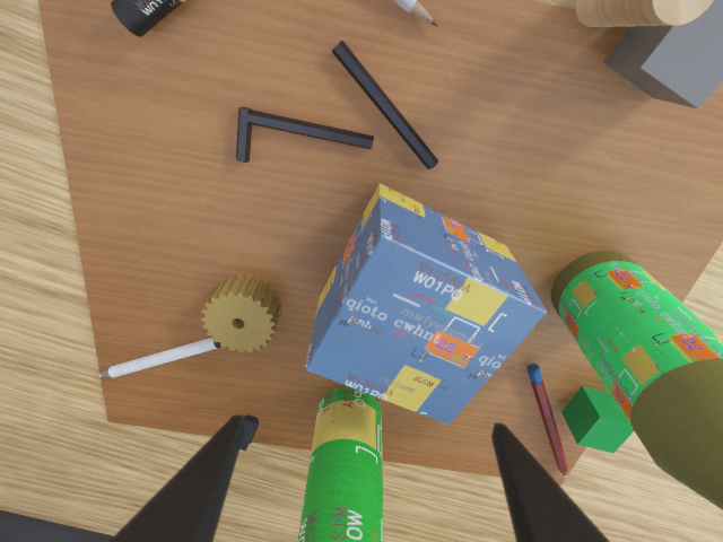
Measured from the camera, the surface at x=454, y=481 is 40.5 centimeters away.
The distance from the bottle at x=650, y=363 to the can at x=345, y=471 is 18.7 centimeters.
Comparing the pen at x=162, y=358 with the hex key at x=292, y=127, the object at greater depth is the pen.
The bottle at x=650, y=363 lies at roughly 20.1 centimeters from the camera.
